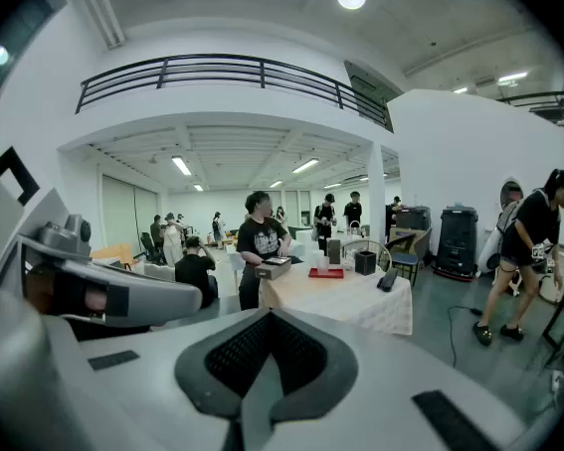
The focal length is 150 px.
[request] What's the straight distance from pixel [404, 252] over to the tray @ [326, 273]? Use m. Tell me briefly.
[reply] roughly 1.86 m
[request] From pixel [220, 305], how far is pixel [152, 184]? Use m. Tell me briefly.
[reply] Roughly 4.70 m.
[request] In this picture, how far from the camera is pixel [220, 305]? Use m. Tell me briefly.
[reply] 1.61 m.
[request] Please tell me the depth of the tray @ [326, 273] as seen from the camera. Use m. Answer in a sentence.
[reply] Its depth is about 0.81 m.
